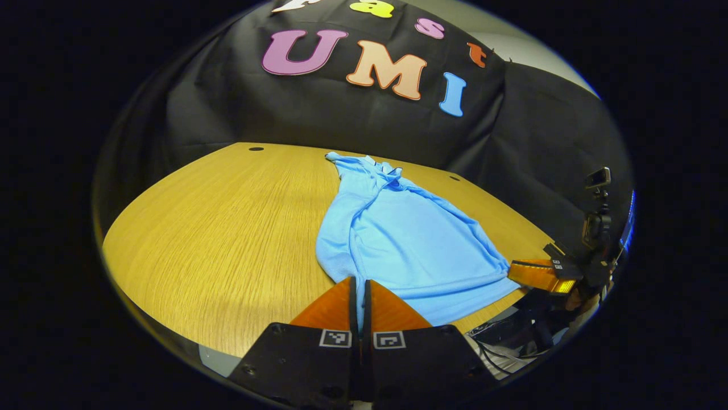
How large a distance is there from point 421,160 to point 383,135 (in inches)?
9.35

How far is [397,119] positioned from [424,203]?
1.660ft

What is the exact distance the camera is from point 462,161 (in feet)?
2.79

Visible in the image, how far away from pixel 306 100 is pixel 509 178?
3.252 ft

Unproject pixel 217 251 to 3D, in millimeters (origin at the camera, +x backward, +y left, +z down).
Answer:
(-137, 151, 49)

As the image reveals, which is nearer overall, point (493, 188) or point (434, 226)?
point (434, 226)

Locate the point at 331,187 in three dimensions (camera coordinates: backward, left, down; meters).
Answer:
(-0.348, 0.063, -0.048)

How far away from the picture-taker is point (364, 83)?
1.781 ft

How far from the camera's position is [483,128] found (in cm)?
73.3

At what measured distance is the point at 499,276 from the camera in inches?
7.19

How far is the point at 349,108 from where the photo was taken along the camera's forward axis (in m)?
0.60

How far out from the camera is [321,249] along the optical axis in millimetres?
181

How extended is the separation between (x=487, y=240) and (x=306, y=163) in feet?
1.54

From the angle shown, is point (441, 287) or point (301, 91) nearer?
point (441, 287)

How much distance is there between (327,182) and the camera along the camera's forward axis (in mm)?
367

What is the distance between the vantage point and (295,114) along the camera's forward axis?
56.3cm

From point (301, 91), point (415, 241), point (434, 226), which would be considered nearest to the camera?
point (415, 241)

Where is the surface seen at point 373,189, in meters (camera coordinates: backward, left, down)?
(-0.359, -0.018, -0.044)

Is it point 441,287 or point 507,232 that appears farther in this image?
point 507,232

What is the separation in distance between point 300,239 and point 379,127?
64.9 centimetres

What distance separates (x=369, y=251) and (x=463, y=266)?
130mm

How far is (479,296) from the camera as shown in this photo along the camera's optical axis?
0.511 ft

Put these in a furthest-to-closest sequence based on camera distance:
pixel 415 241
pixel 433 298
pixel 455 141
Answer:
pixel 455 141
pixel 415 241
pixel 433 298
